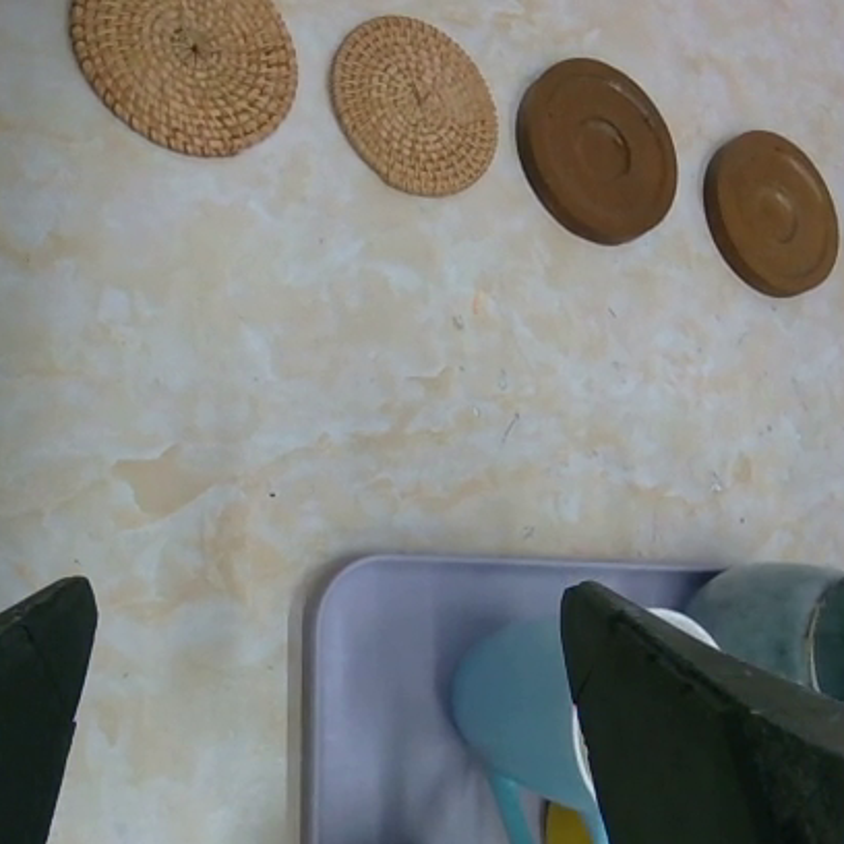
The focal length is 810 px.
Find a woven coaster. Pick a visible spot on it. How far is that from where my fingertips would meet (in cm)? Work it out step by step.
Where the fingertips would meet: pixel (328, 602), depth ≈ 14.9 cm
Woven coaster: pixel (199, 73), depth ≈ 37.9 cm
Forward = object depth − fingertip depth = 37.9 − 14.9 = 23.0 cm
Right of the fingertips ≈ -5.9 cm
Down from the fingertips ≈ -22.0 cm
Straight-line distance = √(forward² + right² + down²) = √(23.0² + (-5.9)² + (-22.0)²) = 32.4 cm
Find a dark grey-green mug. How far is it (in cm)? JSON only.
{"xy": [830, 629], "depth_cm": 39.6}
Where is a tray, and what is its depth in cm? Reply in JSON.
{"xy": [392, 785], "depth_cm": 36.7}
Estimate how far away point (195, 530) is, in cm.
35.1
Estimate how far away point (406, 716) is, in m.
0.375
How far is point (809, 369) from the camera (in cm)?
52.0
